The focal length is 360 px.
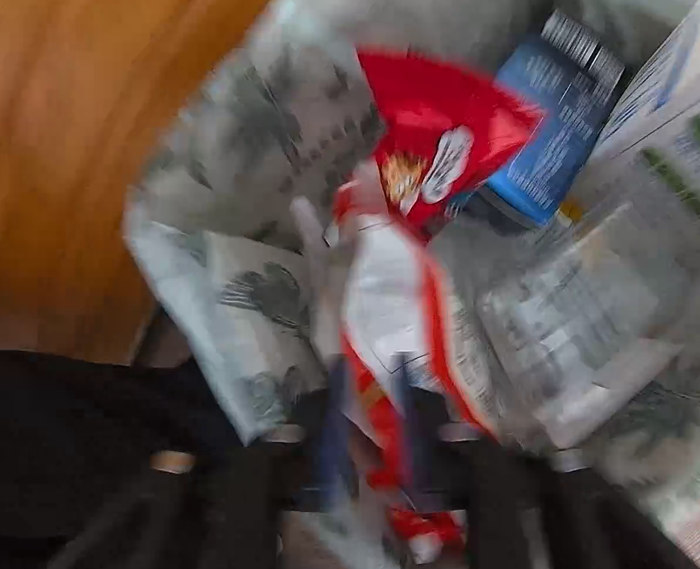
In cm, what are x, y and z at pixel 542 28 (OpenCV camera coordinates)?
(9.7, -13.2, 13.2)

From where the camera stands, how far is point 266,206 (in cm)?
17.0

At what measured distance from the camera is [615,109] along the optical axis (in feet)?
0.407

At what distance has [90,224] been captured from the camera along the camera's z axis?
9.20 inches

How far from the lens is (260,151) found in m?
0.143

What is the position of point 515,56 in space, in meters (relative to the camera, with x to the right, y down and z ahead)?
(0.078, -0.109, 0.135)

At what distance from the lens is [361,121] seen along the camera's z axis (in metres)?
0.163

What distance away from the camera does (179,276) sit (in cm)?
12.9

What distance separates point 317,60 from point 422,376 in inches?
4.81

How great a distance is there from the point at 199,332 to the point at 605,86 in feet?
0.714

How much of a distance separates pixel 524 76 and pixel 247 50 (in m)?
0.123

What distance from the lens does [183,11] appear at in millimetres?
160

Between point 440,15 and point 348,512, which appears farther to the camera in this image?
point 440,15

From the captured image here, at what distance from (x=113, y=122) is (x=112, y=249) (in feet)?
0.407

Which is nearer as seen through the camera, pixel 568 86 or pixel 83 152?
pixel 568 86

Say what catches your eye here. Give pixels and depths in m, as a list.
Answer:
- blue box [552,135]: 0.135 m

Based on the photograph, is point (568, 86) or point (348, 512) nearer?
point (348, 512)

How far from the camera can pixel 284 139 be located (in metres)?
0.146
